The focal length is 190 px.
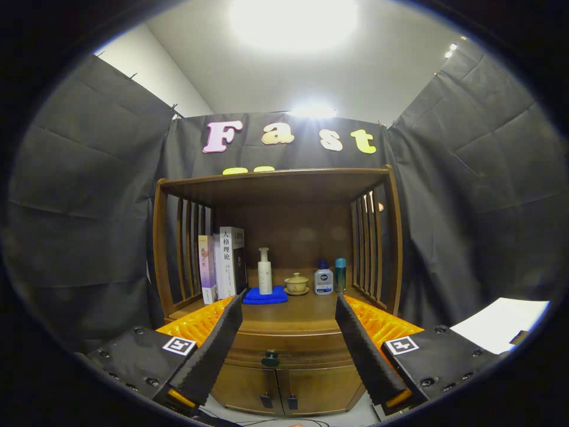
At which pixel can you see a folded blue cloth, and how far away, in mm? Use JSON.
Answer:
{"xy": [258, 298], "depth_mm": 518}

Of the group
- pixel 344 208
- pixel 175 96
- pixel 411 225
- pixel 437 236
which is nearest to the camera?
pixel 344 208

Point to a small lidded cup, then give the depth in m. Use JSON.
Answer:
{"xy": [297, 283], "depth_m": 0.583}

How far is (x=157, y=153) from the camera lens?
1115 mm

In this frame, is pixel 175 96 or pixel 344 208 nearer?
pixel 344 208

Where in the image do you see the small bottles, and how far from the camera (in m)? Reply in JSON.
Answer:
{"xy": [323, 280], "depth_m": 0.586}

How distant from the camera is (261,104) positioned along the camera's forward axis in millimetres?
2881

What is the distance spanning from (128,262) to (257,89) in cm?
313.7

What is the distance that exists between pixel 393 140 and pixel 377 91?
1658 millimetres

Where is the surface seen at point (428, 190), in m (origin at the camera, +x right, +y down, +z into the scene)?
(0.941, -0.189, 1.011)

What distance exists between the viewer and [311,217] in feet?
2.374

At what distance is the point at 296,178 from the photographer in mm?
422

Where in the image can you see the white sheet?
(501, 323)

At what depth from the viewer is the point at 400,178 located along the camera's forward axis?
130.0 centimetres

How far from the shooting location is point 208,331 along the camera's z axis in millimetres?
86

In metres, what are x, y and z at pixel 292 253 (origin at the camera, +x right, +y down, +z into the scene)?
(0.029, 0.168, 0.700)

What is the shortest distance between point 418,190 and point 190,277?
1.391 metres

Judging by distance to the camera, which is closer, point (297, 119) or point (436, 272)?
point (436, 272)

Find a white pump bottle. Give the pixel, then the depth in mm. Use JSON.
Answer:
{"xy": [265, 271], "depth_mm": 589}

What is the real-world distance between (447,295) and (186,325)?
3.676 ft

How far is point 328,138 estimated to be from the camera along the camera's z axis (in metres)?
1.458

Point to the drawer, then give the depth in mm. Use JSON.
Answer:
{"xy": [288, 350], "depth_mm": 307}

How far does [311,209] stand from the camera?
73.0cm
